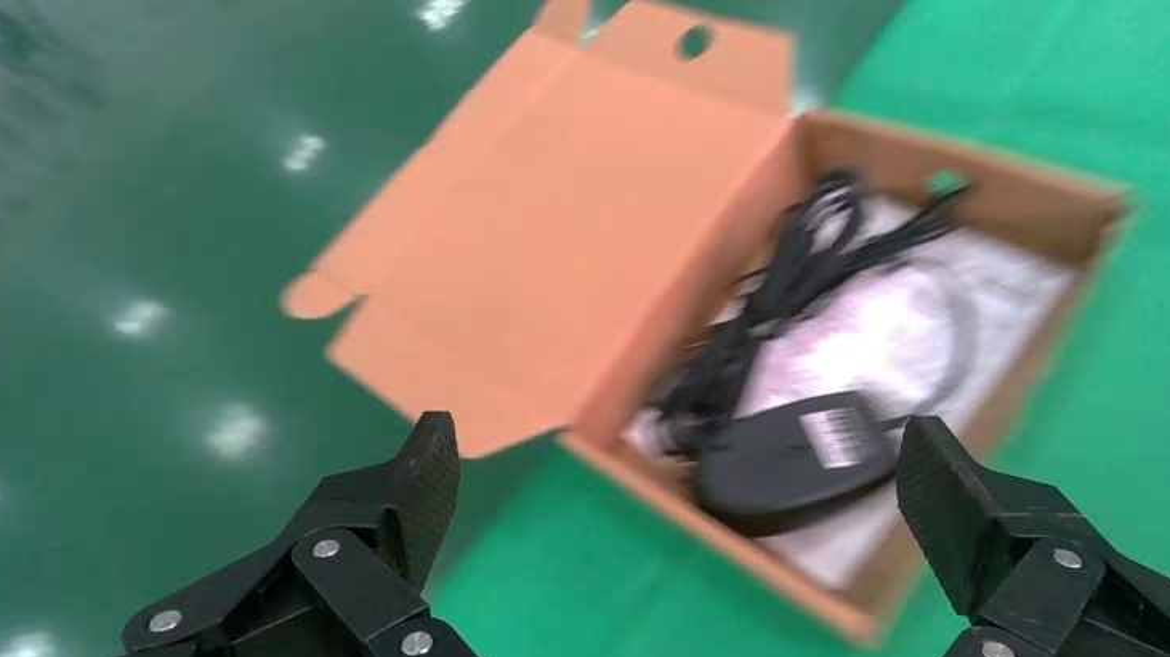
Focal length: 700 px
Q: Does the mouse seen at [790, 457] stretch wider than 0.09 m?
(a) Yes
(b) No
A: (b) No
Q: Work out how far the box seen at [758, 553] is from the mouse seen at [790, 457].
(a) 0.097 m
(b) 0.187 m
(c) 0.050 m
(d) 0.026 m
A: (c) 0.050 m
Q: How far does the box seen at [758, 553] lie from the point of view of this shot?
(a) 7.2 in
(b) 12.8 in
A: (b) 12.8 in
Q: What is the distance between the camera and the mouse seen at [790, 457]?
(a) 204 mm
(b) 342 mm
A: (b) 342 mm
